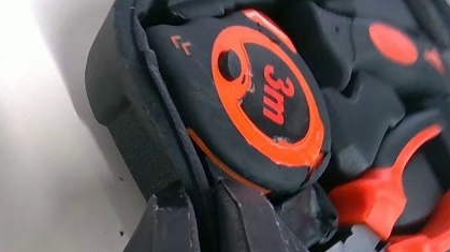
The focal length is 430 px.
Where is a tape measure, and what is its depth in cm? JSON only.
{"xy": [259, 95], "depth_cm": 11.1}
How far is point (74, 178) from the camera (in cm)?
11.0
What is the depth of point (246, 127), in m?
0.106
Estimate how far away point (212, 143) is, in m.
0.102
